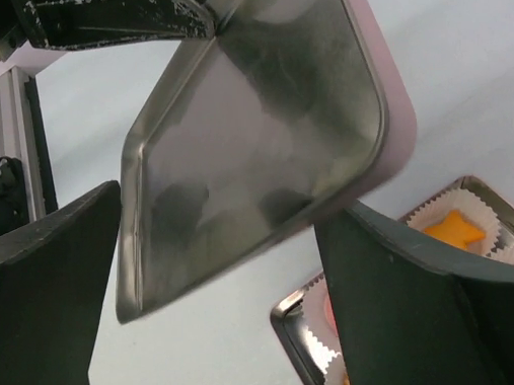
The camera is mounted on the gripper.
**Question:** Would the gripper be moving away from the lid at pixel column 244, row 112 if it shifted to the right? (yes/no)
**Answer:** No

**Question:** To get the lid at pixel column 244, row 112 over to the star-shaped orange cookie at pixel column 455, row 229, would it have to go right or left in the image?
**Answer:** Right

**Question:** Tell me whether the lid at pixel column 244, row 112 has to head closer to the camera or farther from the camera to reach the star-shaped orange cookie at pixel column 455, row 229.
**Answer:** Farther

